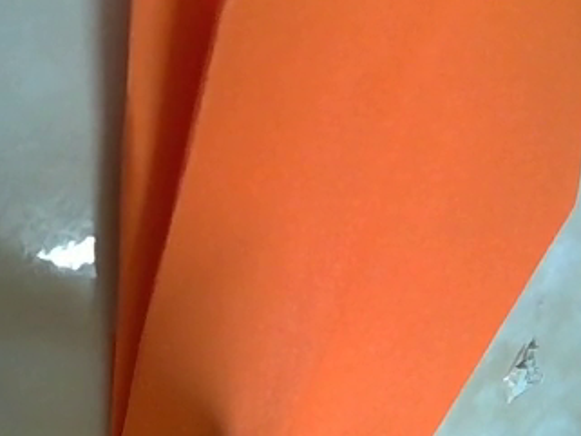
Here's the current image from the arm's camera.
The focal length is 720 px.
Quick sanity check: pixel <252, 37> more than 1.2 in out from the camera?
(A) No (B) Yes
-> B
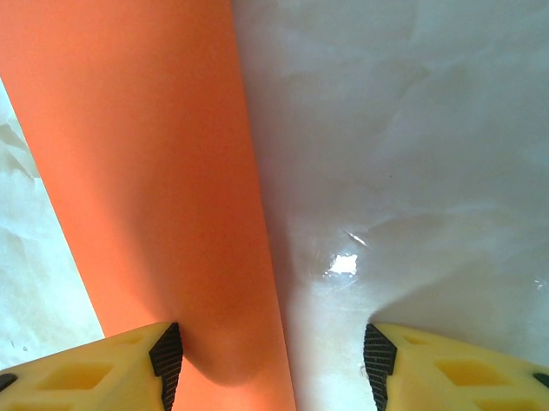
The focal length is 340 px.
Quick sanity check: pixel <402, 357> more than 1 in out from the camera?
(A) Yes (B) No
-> A
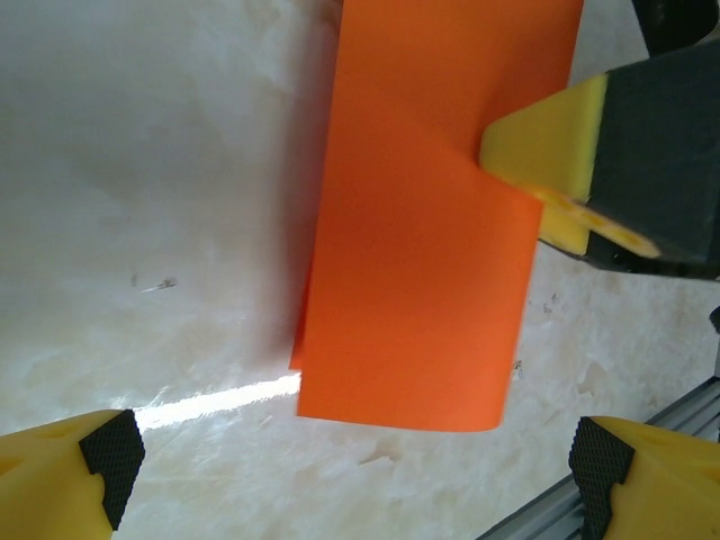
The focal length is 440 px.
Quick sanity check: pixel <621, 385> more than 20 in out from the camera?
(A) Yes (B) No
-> B
